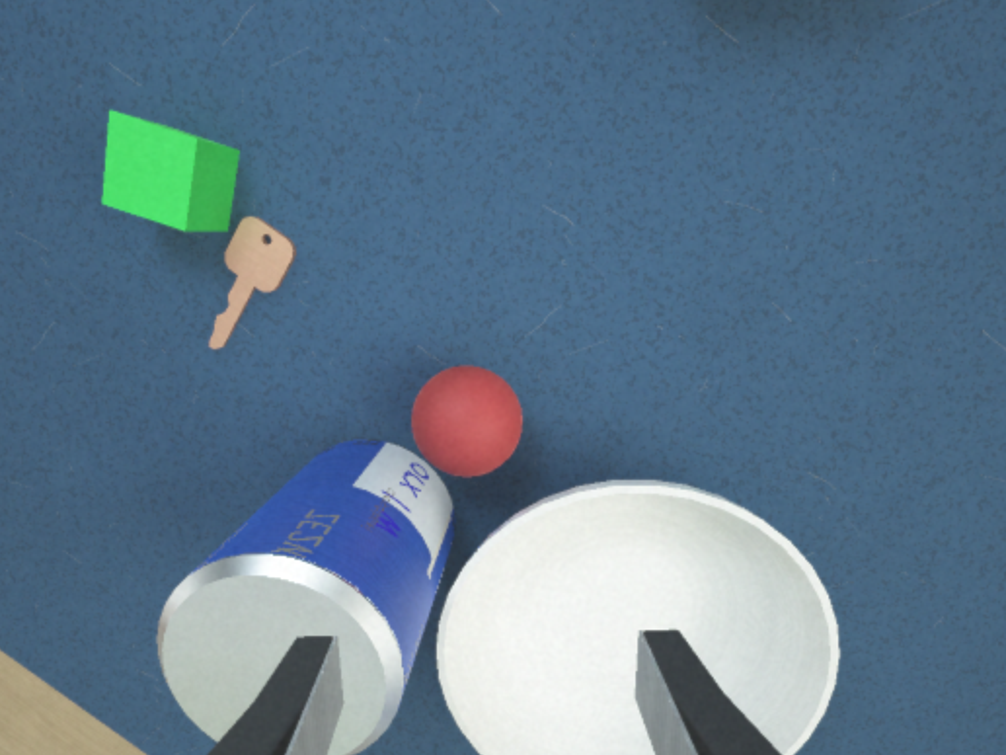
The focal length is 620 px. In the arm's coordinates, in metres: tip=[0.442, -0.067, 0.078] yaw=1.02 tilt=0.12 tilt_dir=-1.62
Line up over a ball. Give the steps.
Ball: pixel (466, 420)
Where the gripper would land: (519, 462)
Gap right in the image ≈ -0.016 m
Gap up in the image ≈ 0.030 m
Image right, in the arm's axes = (cos(yaw), sin(yaw)) = (cos(1.02), sin(1.02)) = (0.523, 0.852)
Image up, in the arm's axes = (-sin(yaw), cos(yaw)) = (-0.852, 0.523)
Move = gap right × image right + gap up × image up = -0.016 × (0.523, 0.852) + 0.030 × (-0.852, 0.523) = (-0.034, 0.002) m
Target = tip + move = (0.442, -0.067) + (-0.034, 0.002) = (0.408, -0.065) m
Length of the move = √((-0.034)² + 0.002²) = 0.034 m
Lined up to begin with (within 0.02 m)? 0.034 ≥ 0.02, so no
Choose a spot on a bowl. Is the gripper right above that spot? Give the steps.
Bowl: pixel (581, 617)
Where the gripper would land: (519, 462)
Gap right in the image ≈ 0.029 m
Gap up in the image ≈ -0.074 m
Image right, in the arm's axes = (cos(yaw), sin(yaw)) = (cos(1.02), sin(1.02)) = (0.523, 0.852)
Image up, in the arm's axes = (-sin(yaw), cos(yaw)) = (-0.852, 0.523)
Move = gap right × image right + gap up × image up = 0.029 × (0.523, 0.852) + (-0.074) × (-0.852, 0.523) = (0.078, -0.014) m
Target = tip + move = (0.442, -0.067) + (0.078, -0.014) = (0.520, -0.081) m
Length of the move = √(0.078² + (-0.014)²) = 0.079 m
Lined up (within 0.02 m)? 0.079 ≥ 0.02, so no
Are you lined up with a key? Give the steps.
Key: pixel (252, 270)
Where the gripper would land: (519, 462)
Gap right in the image ≈ -0.106 m
Gap up in the image ≈ 0.079 m
Image right, in the arm's axes = (cos(yaw), sin(yaw)) = (cos(1.02), sin(1.02)) = (0.523, 0.852)
Image up, in the arm's axes = (-sin(yaw), cos(yaw)) = (-0.852, 0.523)
Move = gap right × image right + gap up × image up = -0.106 × (0.523, 0.852) + 0.079 × (-0.852, 0.523) = (-0.123, -0.049) m
Target = tip + move = (0.442, -0.067) + (-0.123, -0.049) = (0.319, -0.116) m
Length of the move = √((-0.123)² + (-0.049)²) = 0.132 m
Lined up (within 0.02 m)? 0.132 ≥ 0.02, so no
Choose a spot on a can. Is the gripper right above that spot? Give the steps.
Can: pixel (316, 578)
Where the gripper would land: (519, 462)
Gap right in the image ≈ -0.050 m
Gap up in the image ≈ 0.005 m (as if seen from straight overhead; perspective puts the point's pixel below the landing spot)
Image right, in the arm's axes = (cos(yaw), sin(yaw)) = (cos(1.02), sin(1.02)) = (0.523, 0.852)
Image up, in the arm's axes = (-sin(yaw), cos(yaw)) = (-0.852, 0.523)
Move = gap right × image right + gap up × image up = -0.050 × (0.523, 0.852) + 0.005 × (-0.852, 0.523) = (-0.030, -0.040) m
Target = tip + move = (0.442, -0.067) + (-0.030, -0.040) = (0.412, -0.107) m
Length of the move = √((-0.030)² + (-0.040)²) = 0.050 m
Lined up (within 0.02 m)? 0.050 ≥ 0.02, so no
